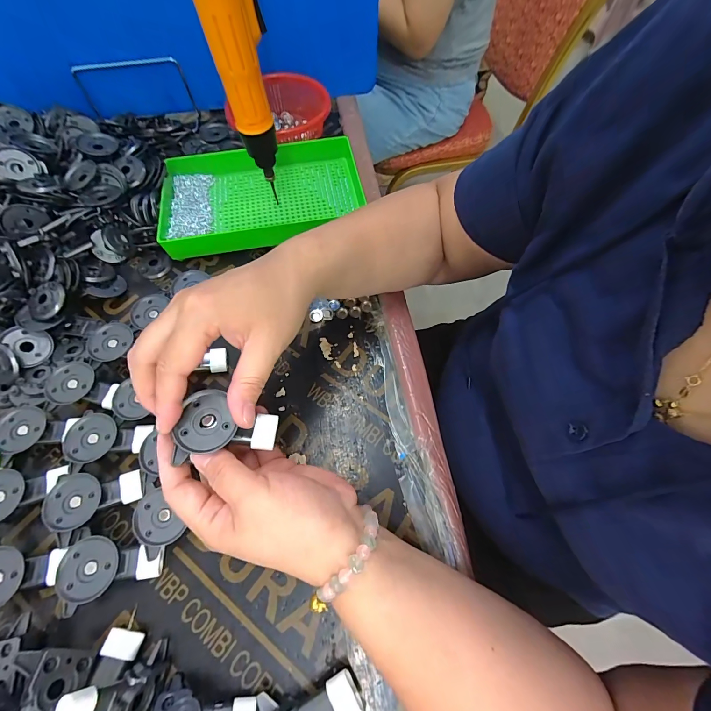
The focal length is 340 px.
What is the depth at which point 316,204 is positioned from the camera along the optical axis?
1.486 feet

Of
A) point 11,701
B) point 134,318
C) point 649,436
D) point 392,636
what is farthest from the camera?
point 134,318

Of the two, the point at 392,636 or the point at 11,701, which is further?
the point at 11,701

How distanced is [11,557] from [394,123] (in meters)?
1.001

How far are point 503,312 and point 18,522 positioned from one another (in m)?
0.455

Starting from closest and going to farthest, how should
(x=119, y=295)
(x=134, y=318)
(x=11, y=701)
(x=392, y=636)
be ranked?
(x=392, y=636), (x=11, y=701), (x=134, y=318), (x=119, y=295)

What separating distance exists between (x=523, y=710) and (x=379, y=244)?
0.327m

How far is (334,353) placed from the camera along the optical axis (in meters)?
0.369

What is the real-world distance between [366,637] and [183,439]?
0.536 ft

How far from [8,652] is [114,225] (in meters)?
0.401

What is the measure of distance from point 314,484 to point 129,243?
14.88 inches

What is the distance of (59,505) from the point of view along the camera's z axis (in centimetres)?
27.9

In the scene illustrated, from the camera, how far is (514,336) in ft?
0.847

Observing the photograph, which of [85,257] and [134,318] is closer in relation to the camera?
[134,318]

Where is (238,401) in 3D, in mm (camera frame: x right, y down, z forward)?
(-76, 30, 223)

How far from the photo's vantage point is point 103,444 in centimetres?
30.3

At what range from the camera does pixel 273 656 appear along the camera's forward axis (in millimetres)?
257

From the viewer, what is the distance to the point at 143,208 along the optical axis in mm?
404

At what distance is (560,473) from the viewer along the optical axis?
21.5 cm

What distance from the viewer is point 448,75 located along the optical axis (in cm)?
80.8

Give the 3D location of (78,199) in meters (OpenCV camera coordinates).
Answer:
(-0.313, -0.177, 0.387)

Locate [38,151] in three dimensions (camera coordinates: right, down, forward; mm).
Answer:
(-366, -235, 395)
